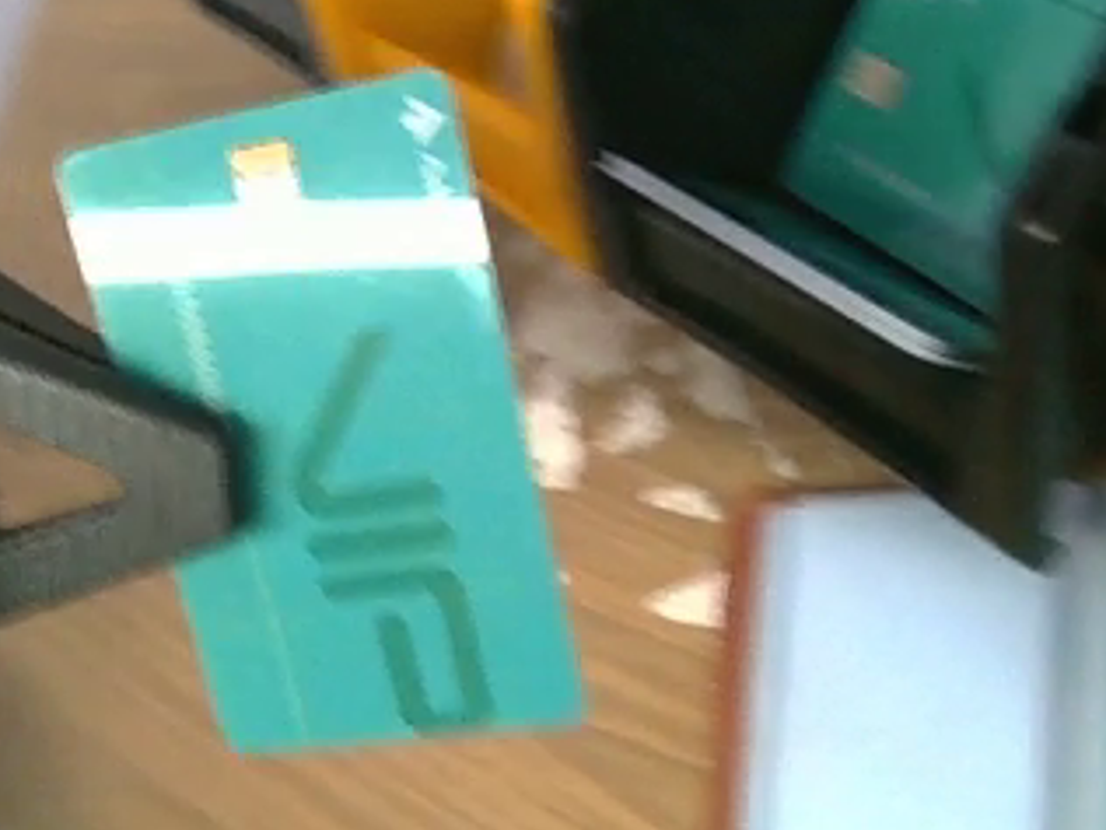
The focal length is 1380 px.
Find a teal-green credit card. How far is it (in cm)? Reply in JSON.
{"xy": [281, 257], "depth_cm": 17.3}
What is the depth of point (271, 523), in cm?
18.3
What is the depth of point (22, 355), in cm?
17.7
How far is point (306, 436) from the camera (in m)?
0.18
